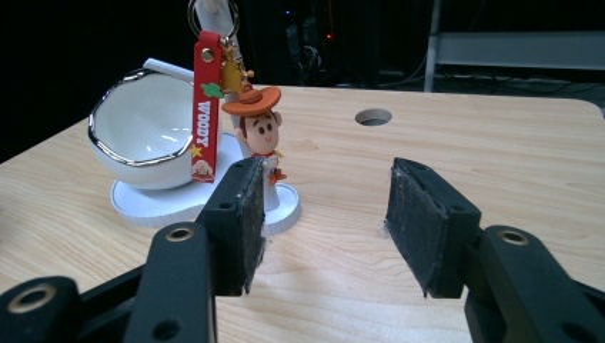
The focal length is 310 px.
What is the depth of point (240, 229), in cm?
7.5
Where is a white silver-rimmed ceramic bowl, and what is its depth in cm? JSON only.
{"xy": [139, 119], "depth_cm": 36.3}
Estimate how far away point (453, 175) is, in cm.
31.2
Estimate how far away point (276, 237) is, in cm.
28.3
